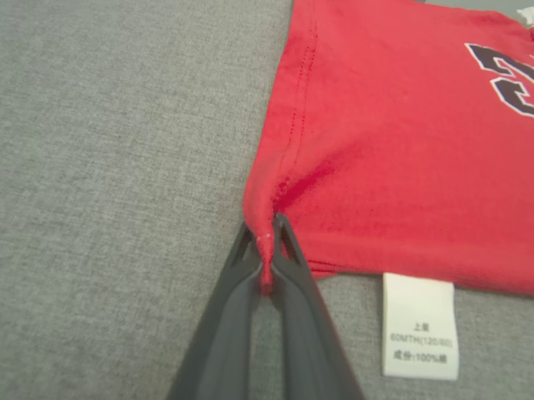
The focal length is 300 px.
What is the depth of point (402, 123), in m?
0.152
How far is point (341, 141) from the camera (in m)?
0.133
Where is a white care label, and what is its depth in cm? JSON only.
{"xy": [421, 350], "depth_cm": 9.3}
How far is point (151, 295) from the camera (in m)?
0.092
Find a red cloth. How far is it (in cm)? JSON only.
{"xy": [447, 167], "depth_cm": 13.9}
